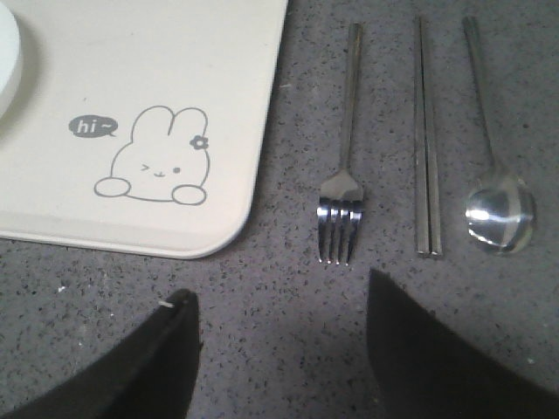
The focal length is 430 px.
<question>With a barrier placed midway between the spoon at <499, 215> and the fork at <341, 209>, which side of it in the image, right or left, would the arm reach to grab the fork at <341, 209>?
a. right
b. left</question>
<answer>b.</answer>
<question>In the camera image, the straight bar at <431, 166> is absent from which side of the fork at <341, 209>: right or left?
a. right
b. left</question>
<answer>b.</answer>
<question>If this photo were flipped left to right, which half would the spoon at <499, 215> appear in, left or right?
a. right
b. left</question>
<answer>b.</answer>
